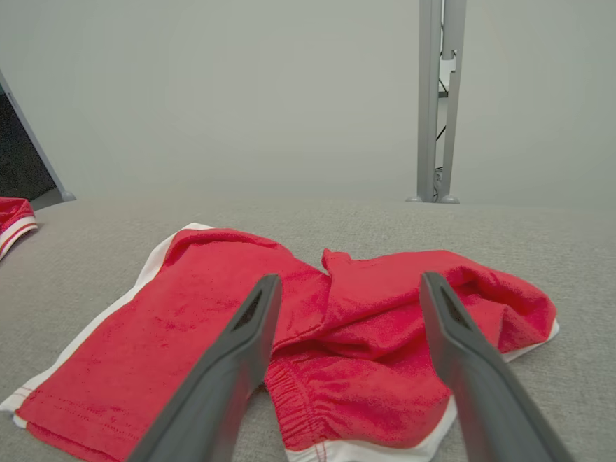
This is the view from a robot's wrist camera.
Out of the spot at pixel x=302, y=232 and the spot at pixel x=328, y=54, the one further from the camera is the spot at pixel x=328, y=54.
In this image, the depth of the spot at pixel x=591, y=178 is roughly 0.575 m.
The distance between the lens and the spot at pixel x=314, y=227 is 0.378 m.
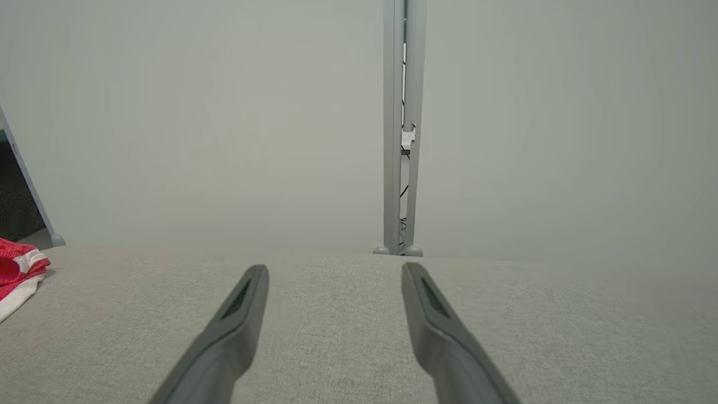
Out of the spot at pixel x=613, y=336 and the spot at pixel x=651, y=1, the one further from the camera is the spot at pixel x=651, y=1.
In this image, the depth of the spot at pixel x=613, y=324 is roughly 0.305 m.
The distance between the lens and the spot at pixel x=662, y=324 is 0.306 m.
